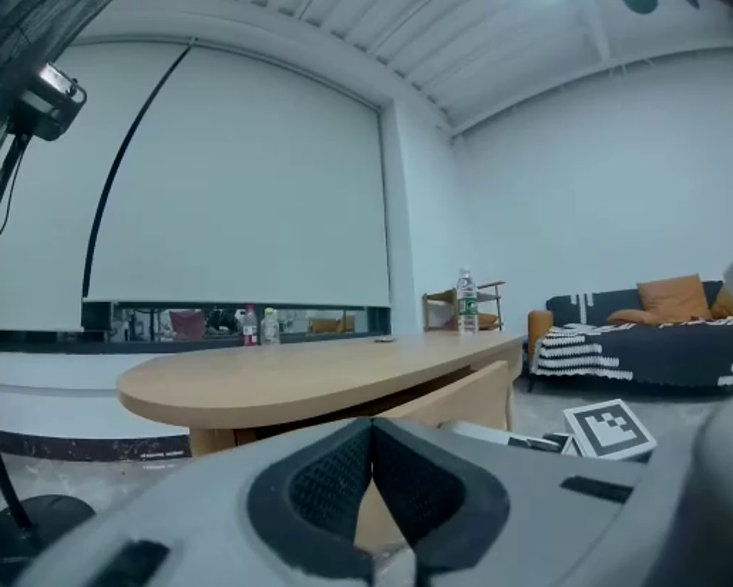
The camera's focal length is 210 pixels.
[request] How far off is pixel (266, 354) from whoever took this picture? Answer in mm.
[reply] 433 mm.
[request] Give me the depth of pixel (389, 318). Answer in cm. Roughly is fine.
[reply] 164 cm.
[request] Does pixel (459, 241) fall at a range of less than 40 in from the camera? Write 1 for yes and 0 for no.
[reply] 0
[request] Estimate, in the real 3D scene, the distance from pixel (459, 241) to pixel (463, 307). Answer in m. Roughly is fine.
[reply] 1.51 m.
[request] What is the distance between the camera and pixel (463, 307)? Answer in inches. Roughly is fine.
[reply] 26 in.
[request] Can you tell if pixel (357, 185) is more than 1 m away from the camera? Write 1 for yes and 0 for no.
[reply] 1
